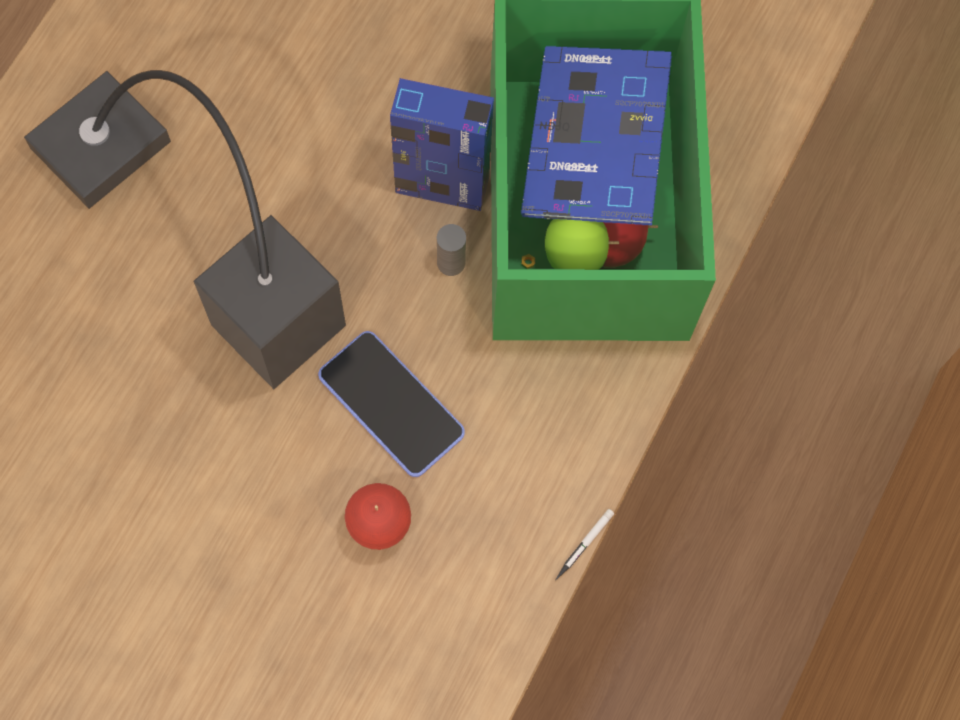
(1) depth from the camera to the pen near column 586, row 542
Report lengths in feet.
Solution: 5.2 ft
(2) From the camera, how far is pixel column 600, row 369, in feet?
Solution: 5.4 ft
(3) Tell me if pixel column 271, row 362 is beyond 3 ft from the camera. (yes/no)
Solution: yes
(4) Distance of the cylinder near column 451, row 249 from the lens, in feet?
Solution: 5.3 ft
